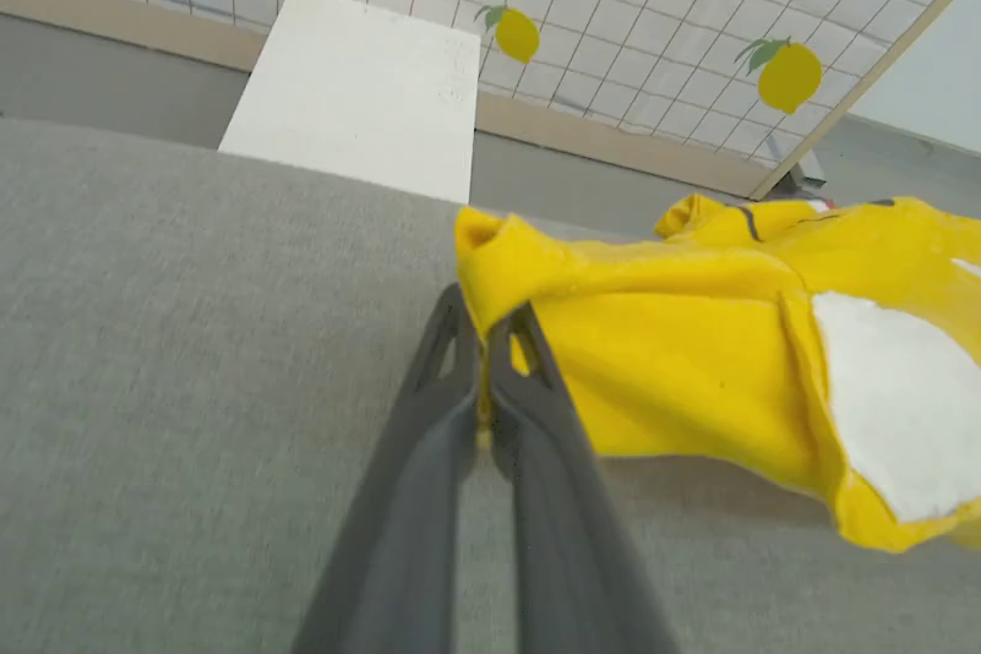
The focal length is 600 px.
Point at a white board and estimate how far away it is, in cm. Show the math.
Pixel: (361, 91)
Opposite edges: (255, 67), (474, 115)
Span in the image = √((474 − 255)² + (115 − 67)²) = 224 px
True span ≈ 22.2 cm
Depth = focal length × true span ÷ span in the image = 600 × 22.2 ÷ 224 = 59.5 cm
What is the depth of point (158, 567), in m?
0.145
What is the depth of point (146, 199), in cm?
21.8
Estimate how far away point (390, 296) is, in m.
0.213
